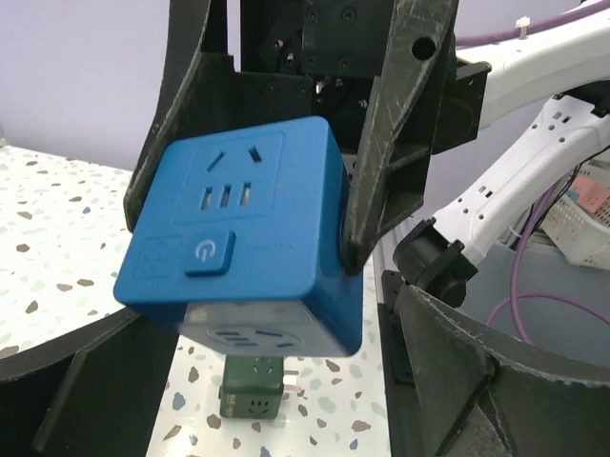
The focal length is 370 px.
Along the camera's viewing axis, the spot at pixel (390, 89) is 12 cm out.
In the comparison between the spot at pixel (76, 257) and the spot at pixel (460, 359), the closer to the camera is the spot at pixel (460, 359).
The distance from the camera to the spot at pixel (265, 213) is 10 cm.
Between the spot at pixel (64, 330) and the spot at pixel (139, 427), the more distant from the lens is the spot at pixel (64, 330).
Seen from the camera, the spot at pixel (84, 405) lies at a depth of 8 cm.
